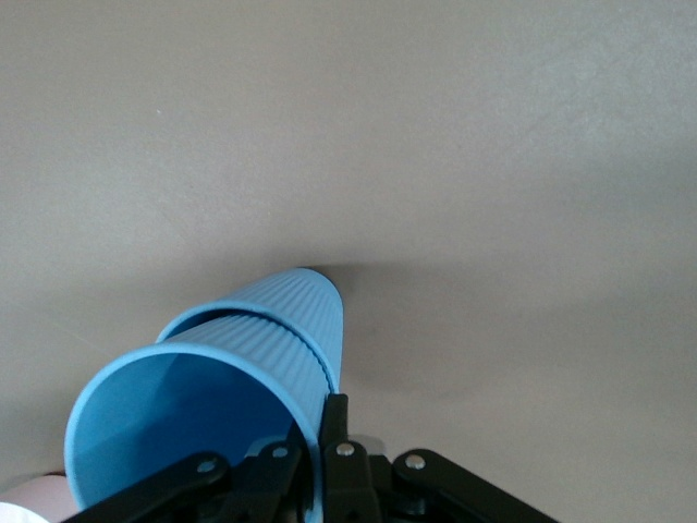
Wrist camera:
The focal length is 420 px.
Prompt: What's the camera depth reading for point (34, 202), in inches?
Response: 11.9

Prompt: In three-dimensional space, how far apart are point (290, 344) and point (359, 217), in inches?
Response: 5.1

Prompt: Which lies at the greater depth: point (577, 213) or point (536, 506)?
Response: point (536, 506)

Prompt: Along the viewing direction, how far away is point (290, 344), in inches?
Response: 5.8

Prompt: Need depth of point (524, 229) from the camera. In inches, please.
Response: 9.6

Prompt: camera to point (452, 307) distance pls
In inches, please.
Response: 10.3

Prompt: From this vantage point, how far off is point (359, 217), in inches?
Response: 10.2

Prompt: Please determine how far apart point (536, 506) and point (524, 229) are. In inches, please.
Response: 7.2

